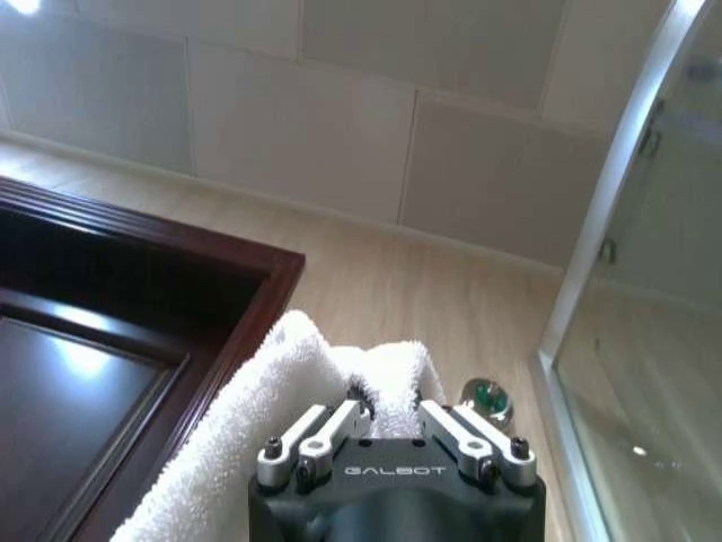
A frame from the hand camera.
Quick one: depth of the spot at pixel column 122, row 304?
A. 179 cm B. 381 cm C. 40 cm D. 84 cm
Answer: D
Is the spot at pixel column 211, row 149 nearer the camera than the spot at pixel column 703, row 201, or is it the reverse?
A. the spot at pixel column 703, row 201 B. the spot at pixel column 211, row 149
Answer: A
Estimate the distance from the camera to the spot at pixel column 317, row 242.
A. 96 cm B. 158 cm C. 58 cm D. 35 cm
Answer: A
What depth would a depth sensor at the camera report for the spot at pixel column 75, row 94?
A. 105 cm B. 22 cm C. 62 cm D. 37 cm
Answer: A
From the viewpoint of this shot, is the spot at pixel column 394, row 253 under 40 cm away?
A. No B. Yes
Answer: A
